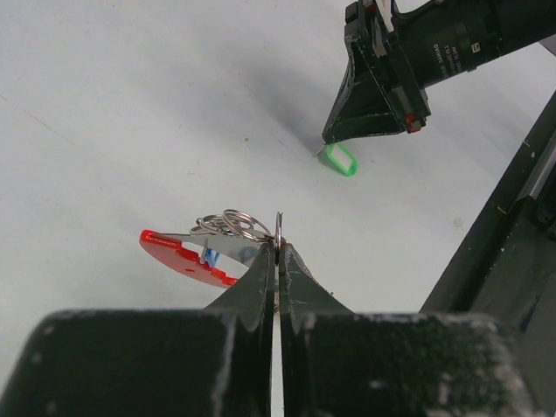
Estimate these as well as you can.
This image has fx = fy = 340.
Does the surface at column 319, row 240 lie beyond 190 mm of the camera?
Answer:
yes
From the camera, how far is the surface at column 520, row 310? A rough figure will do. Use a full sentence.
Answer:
Judging by eye, the surface at column 520, row 310 is 357 mm from the camera.
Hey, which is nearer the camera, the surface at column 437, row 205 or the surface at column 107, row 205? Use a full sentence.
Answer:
Looking at the surface at column 437, row 205 and the surface at column 107, row 205, the camera sits closer to the surface at column 107, row 205.
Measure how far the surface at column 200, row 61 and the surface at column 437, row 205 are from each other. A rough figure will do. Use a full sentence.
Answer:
Measured in 3D, the distance from the surface at column 200, row 61 to the surface at column 437, row 205 is 315 mm.
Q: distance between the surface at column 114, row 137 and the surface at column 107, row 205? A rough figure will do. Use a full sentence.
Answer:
The Euclidean distance from the surface at column 114, row 137 to the surface at column 107, row 205 measures 70 mm.
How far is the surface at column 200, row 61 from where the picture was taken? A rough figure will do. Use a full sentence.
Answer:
The camera sees the surface at column 200, row 61 at a depth of 383 mm.
